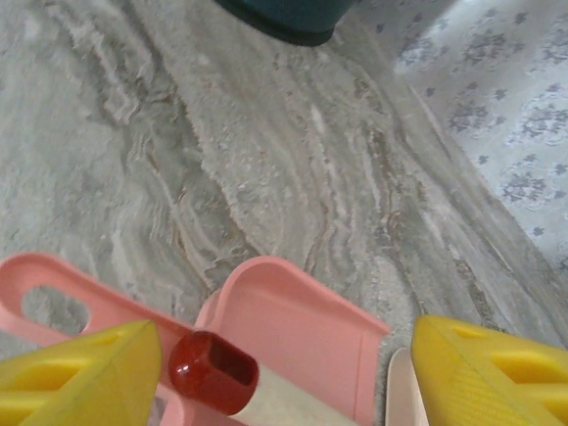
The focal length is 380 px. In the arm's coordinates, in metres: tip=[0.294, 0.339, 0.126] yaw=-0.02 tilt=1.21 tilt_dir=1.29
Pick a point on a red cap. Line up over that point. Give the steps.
Red cap: at (213, 372)
Where the gripper would land: (188, 388)
Gap right in the picture ≈ 0.007 m
Gap up in the picture ≈ 0.005 m
Picture right, in the arm's axes = (cos(yaw), sin(yaw)) = (cos(-0.02), sin(-0.02)) = (1.000, -0.020)
Picture up, in the arm's axes = (-sin(yaw), cos(yaw)) = (0.020, 1.000)
Move = gap right * picture right + gap up * picture up = 0.007 * (1.000, -0.020) + 0.005 * (0.020, 1.000) = (0.007, 0.005) m
Goal = tip + move = (0.294, 0.339) + (0.007, 0.005) = (0.301, 0.344) m
Distance to move = sqrt(0.007^2 + 0.005^2) = 0.009 m
Lined up to begin with (within 0.02 m)? 0.009 < 0.02, so yes
